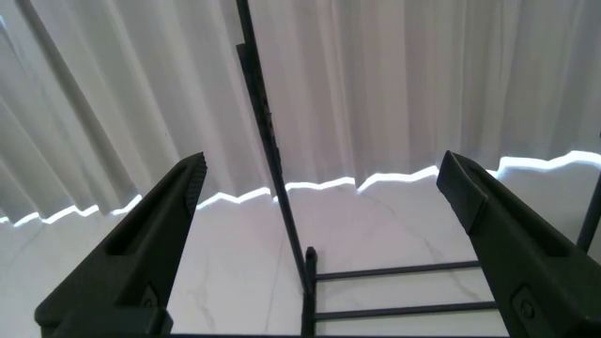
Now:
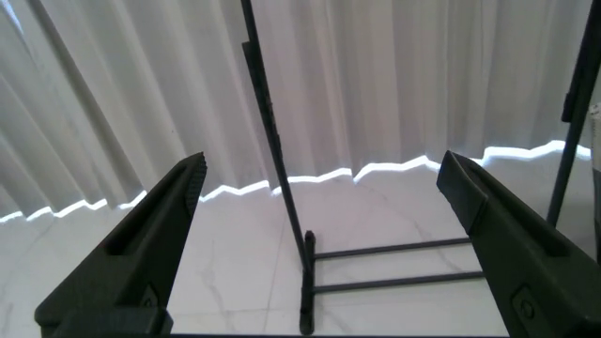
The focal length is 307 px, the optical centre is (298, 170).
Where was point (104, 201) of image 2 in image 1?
[96, 207]
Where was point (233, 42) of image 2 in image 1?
[231, 42]
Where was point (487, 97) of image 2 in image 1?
[505, 104]
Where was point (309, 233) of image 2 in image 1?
[310, 249]
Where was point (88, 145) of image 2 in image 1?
[78, 148]
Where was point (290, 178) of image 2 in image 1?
[291, 185]
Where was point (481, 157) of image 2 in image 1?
[496, 168]
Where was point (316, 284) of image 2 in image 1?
[318, 309]
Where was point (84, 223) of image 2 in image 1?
[74, 230]
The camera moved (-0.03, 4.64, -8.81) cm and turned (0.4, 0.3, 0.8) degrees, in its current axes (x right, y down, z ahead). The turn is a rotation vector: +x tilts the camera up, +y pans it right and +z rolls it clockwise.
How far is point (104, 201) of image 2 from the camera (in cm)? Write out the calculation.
In image 1: (96, 207)
Lens distortion: small
With the camera's turn undone = (96, 207) rotated by (-0.4, -0.3, -0.8) degrees = (94, 212)
Parallax in y = 212 - 201 = 11 px
Pixels from centre = 212 - 170 = 42 px
Depth = (focal length * move down - pixels from centre * move ahead) / parallax = (307 * 4.64 - 42 * (-8.81)) / 11 = (1424.48 - (-370.02)) / 11 = 1794.5 / 11 = 163.1 cm
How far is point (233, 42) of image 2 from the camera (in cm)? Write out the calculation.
In image 1: (231, 42)
Lens distortion: small
With the camera's turn undone = (231, 42) rotated by (-0.4, -0.3, -0.8) degrees = (228, 45)
Parallax in x = 228 - 233 = -5 px, too small to triangulate
Depth ≈ 120.1 cm
